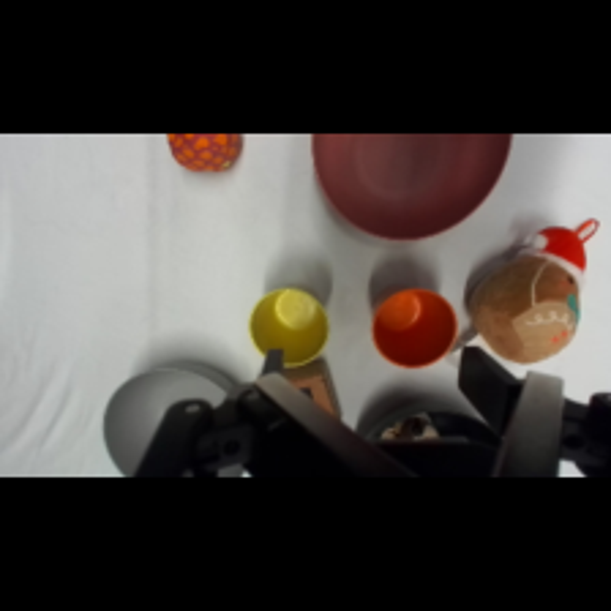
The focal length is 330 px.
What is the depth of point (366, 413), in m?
0.42
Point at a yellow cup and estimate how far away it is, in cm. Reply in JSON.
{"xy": [290, 320], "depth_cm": 39.5}
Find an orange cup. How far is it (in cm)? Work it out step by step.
Pixel: (413, 328)
Opposite edges: (375, 328), (456, 328)
Apparent span = 456 − 375 = 81 px
Physical span ≈ 8.6 cm
Depth = focal length × physical span / apparent span = 330 × 8.6 / 81 = 35.0 cm
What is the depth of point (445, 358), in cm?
39.8
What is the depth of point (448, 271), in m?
0.38
